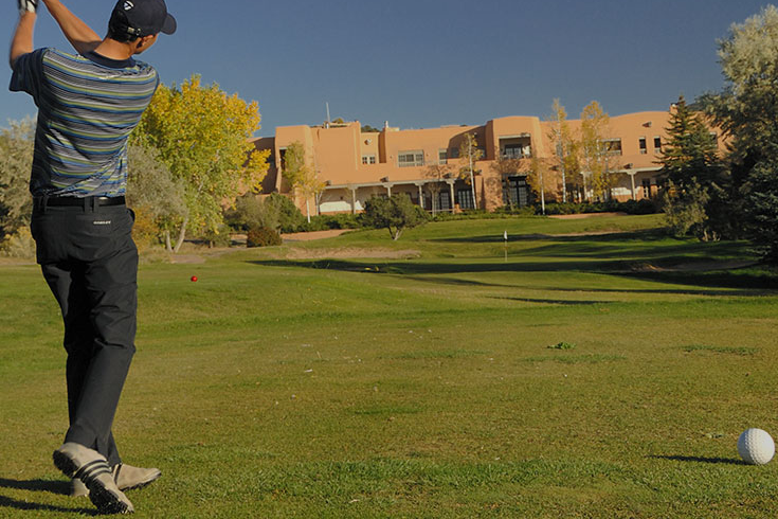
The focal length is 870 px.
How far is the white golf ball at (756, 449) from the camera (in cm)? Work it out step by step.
Opposite edges: (737, 446), (775, 446)
Real size ≈ 18.8 cm
Size in the image = 775 - 737 = 38 px
Distance from the camera = focal length * real size / size in the image = 870 * 18.8 / 38 = 430.4 cm
